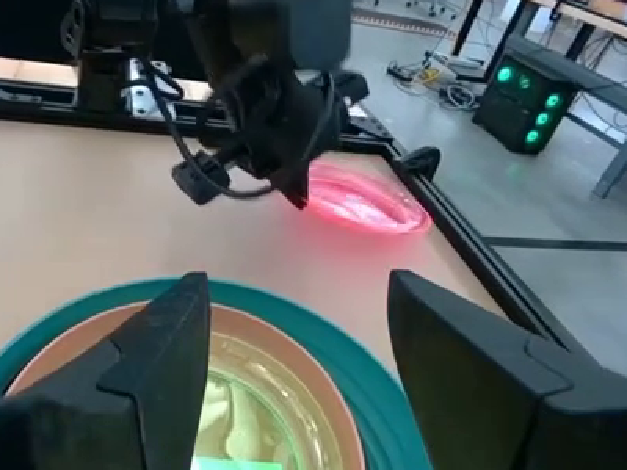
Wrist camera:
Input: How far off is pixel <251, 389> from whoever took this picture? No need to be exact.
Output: Estimated at 313 mm.
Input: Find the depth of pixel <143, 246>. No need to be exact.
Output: It's roughly 414 mm from the lens.
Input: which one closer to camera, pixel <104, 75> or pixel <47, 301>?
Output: The nearer one is pixel <47, 301>.
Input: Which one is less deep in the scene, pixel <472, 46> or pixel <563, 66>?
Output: Pixel <563, 66>, it seems.
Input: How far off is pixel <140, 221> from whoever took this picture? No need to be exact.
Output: It's about 440 mm away.
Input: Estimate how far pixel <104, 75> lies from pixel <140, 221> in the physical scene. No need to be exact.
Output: Somewhere around 200 mm.
